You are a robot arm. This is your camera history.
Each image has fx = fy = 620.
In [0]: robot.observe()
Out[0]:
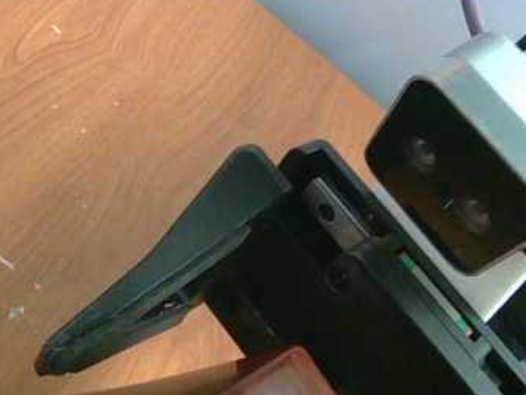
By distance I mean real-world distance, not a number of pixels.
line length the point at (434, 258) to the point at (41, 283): 8.5 in.
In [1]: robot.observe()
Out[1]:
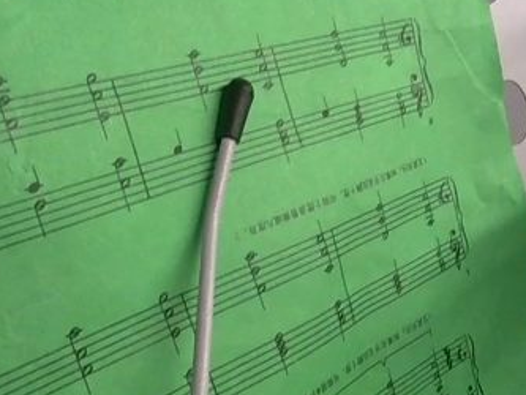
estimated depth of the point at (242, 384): 4.9 in.
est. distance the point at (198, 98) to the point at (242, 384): 2.3 in.
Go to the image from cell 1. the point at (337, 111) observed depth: 5.6 in.
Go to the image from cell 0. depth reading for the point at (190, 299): 7.6 in.
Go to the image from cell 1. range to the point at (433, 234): 6.3 in.
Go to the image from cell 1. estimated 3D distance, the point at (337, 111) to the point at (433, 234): 1.7 in.
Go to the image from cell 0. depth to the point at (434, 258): 7.3 in.
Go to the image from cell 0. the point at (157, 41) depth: 19.8 in.
